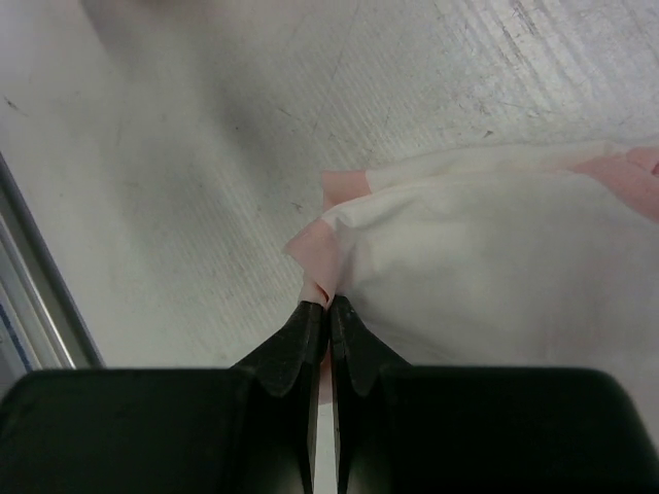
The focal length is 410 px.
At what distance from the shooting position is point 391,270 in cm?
14.6

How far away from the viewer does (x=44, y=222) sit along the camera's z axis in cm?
27.4

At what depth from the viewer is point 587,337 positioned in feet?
0.409

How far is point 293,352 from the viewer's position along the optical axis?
0.291 ft

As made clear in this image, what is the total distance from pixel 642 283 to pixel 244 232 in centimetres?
15.0

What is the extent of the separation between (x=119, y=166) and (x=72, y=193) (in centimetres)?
5.3

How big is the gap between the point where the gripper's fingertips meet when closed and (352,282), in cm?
1.3

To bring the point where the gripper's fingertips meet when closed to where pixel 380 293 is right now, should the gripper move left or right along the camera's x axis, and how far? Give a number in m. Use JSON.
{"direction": "right", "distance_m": 0.022}

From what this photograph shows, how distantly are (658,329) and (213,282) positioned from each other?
0.584ft

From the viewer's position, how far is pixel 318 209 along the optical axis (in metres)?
0.168

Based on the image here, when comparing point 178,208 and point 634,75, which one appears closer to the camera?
point 634,75

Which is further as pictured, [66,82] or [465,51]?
[66,82]

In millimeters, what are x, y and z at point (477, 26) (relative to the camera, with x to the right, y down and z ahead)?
(48, -70, 128)

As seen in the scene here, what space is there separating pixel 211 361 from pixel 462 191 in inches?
6.28

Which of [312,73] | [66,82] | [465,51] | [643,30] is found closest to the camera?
[643,30]

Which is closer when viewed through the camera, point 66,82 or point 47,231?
point 66,82

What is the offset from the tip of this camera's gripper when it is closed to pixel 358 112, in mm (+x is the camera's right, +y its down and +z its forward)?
(15, -69, 3)

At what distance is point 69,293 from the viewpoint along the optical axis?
0.905 ft

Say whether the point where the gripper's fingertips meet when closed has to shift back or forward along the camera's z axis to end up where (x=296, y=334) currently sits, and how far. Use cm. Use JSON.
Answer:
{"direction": "back", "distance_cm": 4.9}

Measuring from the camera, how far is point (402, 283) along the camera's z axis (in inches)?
5.70

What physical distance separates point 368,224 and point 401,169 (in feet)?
0.074

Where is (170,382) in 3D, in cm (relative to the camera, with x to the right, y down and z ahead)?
(-1.3, 1.1, 3.3)

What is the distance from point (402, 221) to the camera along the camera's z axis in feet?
0.462

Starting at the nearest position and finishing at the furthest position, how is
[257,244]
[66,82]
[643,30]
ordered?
[643,30], [257,244], [66,82]

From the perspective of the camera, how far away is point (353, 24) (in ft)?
0.480

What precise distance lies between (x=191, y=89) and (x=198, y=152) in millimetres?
29

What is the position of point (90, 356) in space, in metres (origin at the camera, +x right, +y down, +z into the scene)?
(-0.164, 0.077, 0.278)
